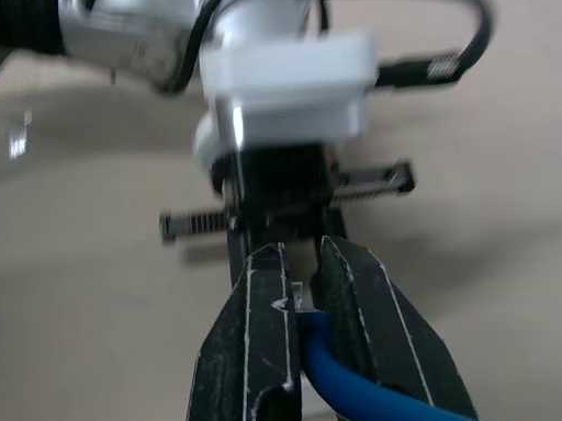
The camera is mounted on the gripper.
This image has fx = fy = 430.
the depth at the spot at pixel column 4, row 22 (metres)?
0.200 metres, roughly.

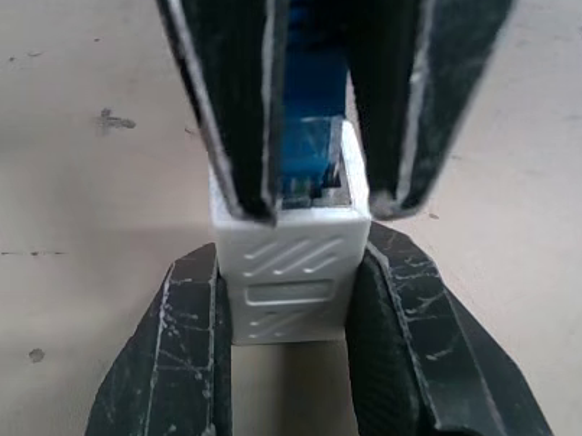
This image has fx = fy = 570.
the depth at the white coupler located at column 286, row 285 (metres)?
0.081 metres, roughly.

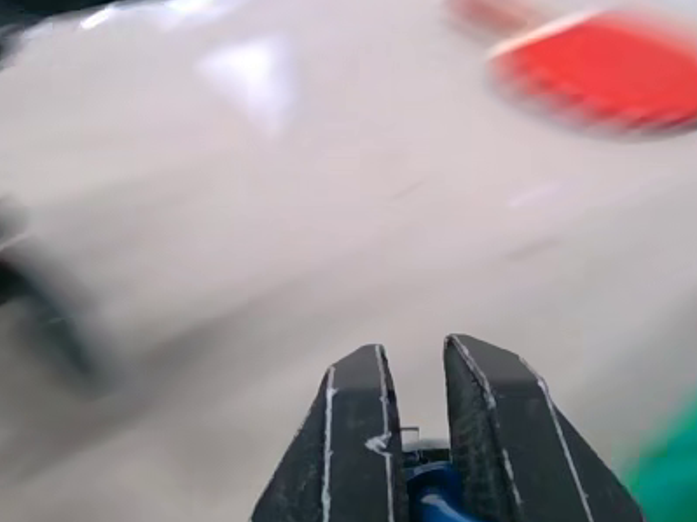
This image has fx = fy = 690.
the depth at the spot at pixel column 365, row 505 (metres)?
0.063 metres, roughly.

